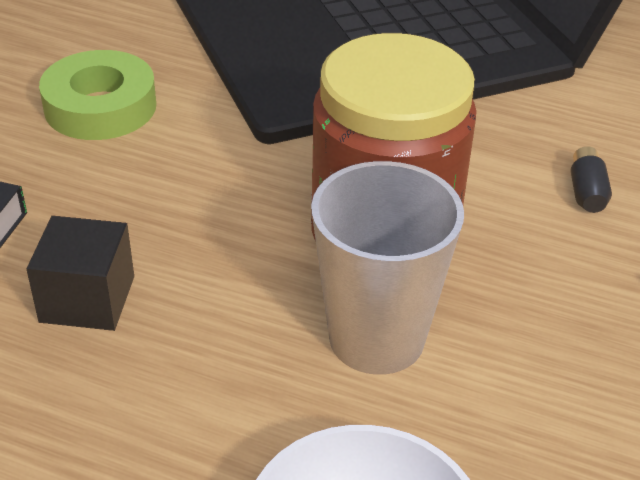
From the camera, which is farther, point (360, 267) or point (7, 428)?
point (7, 428)

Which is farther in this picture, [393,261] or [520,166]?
[520,166]

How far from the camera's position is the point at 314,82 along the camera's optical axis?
654 millimetres

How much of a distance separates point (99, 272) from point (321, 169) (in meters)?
0.116

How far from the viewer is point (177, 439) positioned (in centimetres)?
46.8

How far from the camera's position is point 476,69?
66.8cm

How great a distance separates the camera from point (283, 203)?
0.587 m

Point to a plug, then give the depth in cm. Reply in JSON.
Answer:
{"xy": [590, 180], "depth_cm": 57.8}

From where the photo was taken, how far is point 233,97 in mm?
653

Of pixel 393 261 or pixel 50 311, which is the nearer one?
pixel 393 261

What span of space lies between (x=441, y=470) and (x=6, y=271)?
0.249m

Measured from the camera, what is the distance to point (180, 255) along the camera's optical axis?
555 millimetres

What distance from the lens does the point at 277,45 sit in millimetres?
684

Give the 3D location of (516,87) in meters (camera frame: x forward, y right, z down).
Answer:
(0.669, 0.123, -0.095)

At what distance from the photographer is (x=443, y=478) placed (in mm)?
430

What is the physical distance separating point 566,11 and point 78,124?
12.39 inches

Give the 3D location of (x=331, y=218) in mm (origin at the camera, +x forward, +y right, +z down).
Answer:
(482, 5, -10)

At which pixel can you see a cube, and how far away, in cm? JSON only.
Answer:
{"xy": [81, 272], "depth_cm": 49.0}

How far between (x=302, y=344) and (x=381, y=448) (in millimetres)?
86
